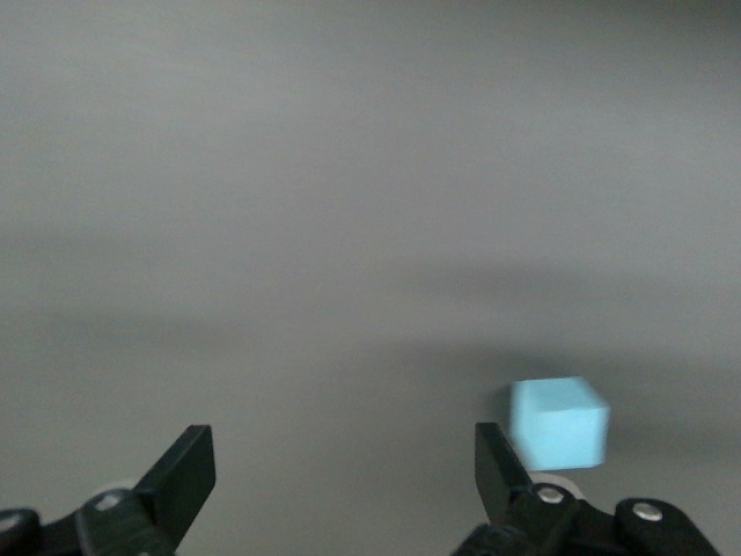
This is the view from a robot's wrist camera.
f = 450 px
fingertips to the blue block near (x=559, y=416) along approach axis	0.215 m
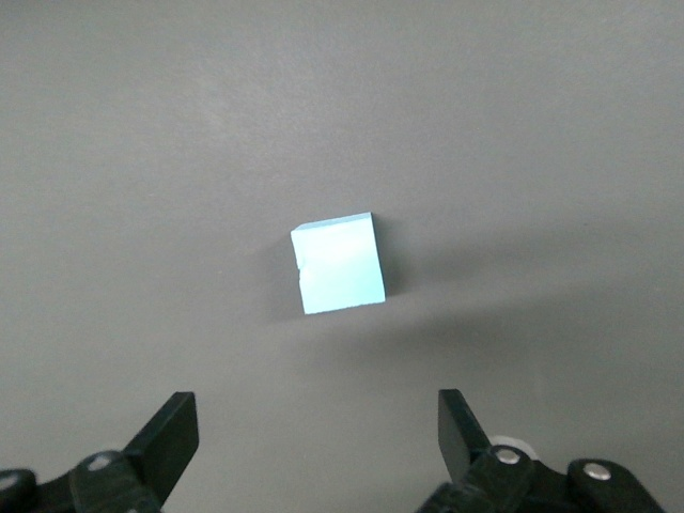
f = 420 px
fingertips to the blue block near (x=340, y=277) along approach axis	0.128 m
